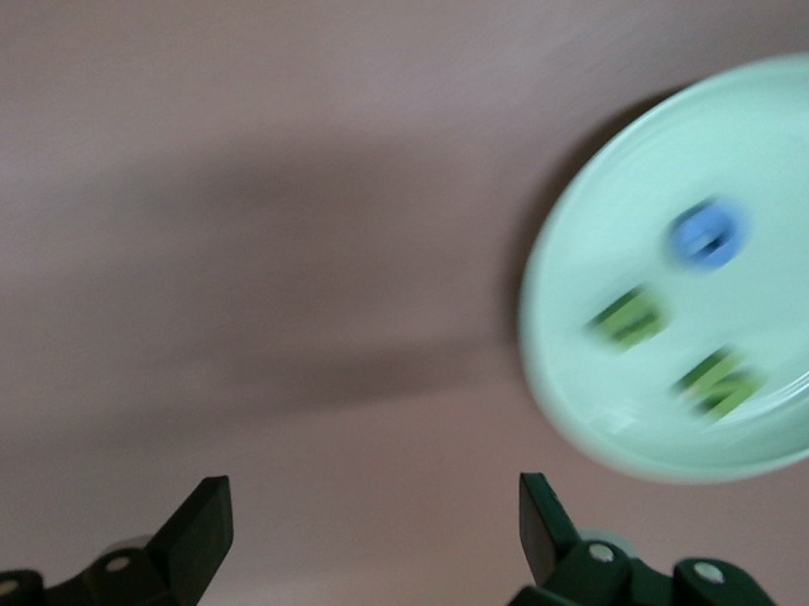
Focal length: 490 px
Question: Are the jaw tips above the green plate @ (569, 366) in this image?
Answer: no

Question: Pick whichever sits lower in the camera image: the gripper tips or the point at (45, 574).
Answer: the point at (45, 574)

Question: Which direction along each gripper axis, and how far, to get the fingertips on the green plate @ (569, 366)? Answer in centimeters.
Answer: right 9.3, then up 1.9, then forward 8.4

